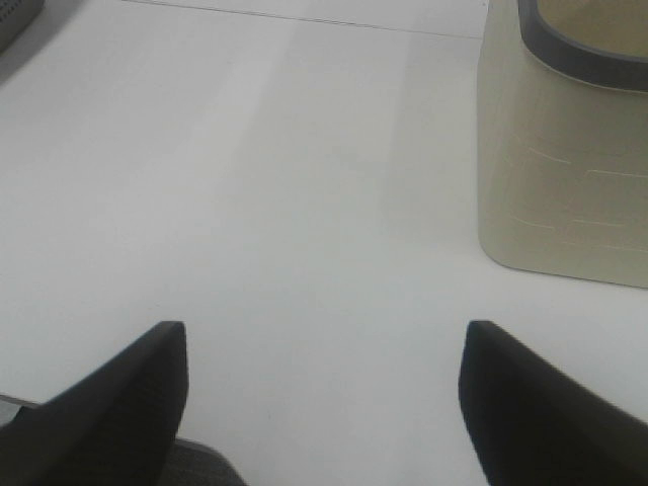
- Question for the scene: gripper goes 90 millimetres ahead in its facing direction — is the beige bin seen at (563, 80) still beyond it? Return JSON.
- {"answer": true}
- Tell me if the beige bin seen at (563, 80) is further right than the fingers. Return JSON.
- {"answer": true}
